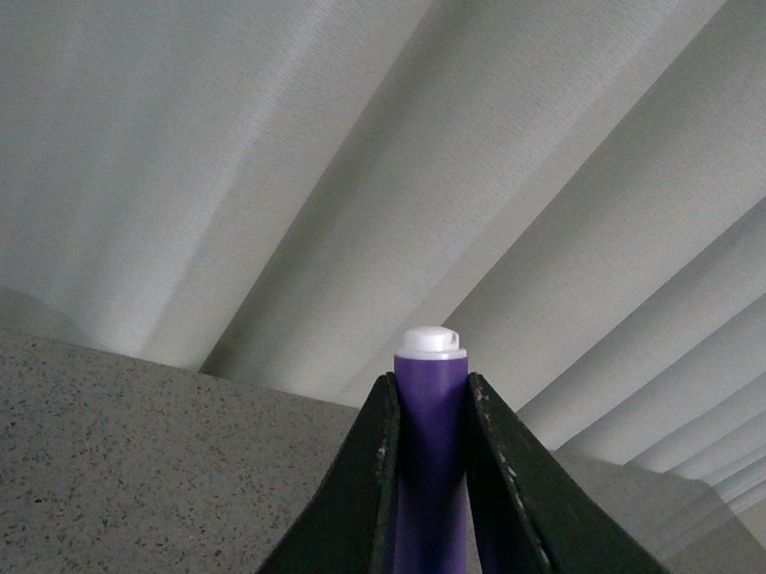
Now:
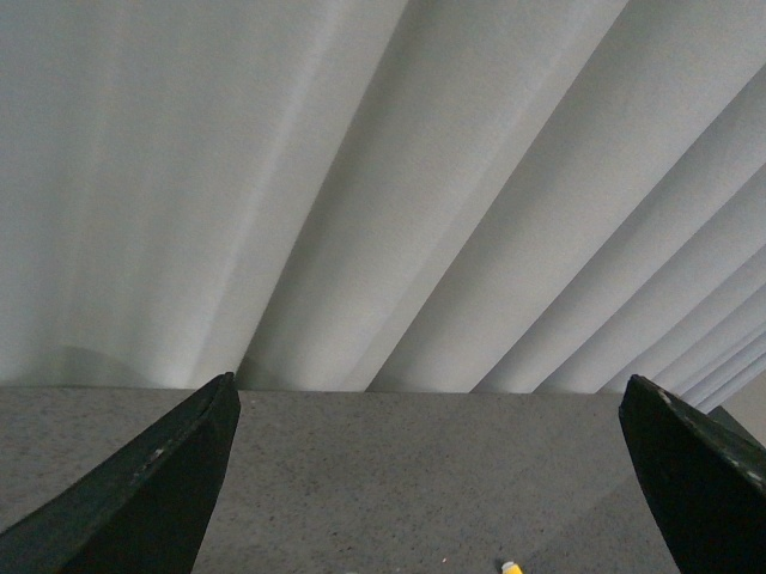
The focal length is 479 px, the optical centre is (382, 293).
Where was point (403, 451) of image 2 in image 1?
hidden
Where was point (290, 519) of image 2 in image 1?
[245, 559]
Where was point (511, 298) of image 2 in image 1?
[561, 317]
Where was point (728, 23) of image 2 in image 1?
out of view
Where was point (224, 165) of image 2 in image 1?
[239, 32]
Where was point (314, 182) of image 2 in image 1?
[355, 84]
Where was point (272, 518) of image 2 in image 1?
[220, 553]
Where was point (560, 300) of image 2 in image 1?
[612, 335]
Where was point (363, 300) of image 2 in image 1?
[386, 280]
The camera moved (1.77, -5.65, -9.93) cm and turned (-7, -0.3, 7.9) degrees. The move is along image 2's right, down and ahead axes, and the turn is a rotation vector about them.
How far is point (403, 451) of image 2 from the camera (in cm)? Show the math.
Same point in image 1: hidden, so can't triangulate
Estimated depth: about 49.7 cm
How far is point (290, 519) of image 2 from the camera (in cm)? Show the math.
Same point in image 1: (245, 559)
Lens distortion: small
Corrected for the turn = (245, 559) rotated by (7, 0.3, -7.9) degrees = (287, 502)
Disparity in y = 502 - 519 = -17 px
Pixels from centre = 502 - 293 = 209 px
Depth = (focal length * move down - pixels from centre * move ahead) / disparity = (479 * (-5.65) - 209 * (-9.93)) / (-17) = (-2706.35 - (-2075.37)) / (-17) = -630.98 / (-17) = 37.1 cm
